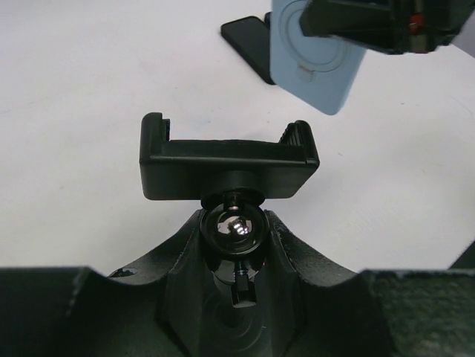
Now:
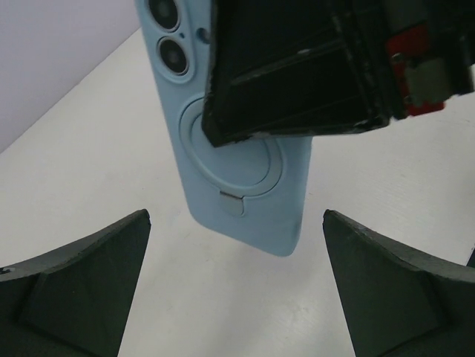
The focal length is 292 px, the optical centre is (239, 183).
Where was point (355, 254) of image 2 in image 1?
on the gripper
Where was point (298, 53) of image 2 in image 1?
moved
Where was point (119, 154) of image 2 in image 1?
[159, 49]
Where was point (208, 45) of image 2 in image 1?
out of view
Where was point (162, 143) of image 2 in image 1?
[208, 58]
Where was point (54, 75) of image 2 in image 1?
out of view
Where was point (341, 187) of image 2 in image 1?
[369, 159]
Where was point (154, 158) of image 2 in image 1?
[197, 67]
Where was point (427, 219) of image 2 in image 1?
[435, 211]
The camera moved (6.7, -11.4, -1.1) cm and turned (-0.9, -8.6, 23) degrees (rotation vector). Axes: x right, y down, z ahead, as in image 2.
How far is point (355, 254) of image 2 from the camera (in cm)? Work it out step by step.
In image 1: it moves with the camera, so can't triangulate
Depth ≈ 11.1 cm
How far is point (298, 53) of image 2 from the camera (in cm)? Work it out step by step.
In image 1: it moved, so can't triangulate
Depth ≈ 8.4 cm
